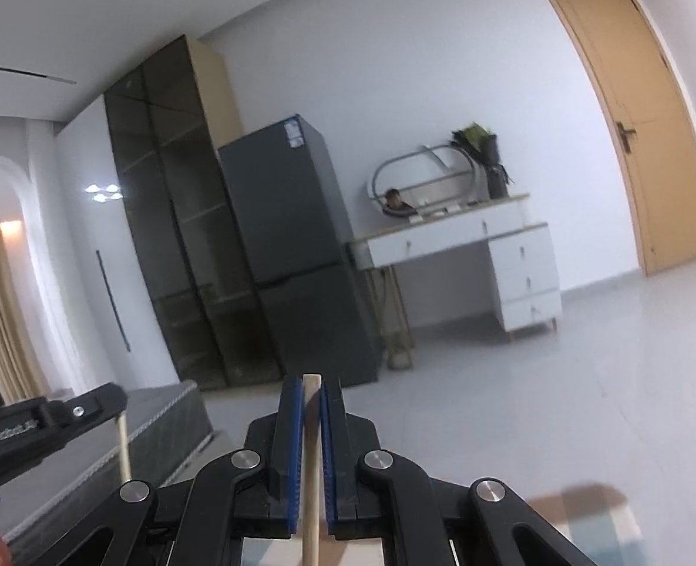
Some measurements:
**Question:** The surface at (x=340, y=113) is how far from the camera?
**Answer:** About 2.072 m

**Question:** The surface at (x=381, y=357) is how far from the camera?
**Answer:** About 2.021 m

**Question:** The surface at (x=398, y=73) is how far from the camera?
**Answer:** About 1.951 m

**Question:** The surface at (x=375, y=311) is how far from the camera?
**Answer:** About 2.082 m

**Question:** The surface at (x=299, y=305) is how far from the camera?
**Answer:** About 1.780 m

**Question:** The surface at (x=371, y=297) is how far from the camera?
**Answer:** About 2.042 m

